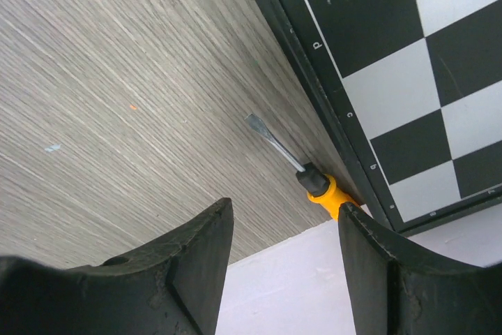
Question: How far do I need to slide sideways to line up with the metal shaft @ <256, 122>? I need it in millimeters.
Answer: Left 14 mm

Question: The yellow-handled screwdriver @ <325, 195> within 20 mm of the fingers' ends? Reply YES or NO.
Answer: NO

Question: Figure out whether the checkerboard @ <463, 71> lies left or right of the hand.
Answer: Right

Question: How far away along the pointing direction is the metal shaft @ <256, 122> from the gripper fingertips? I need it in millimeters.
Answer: 36 mm

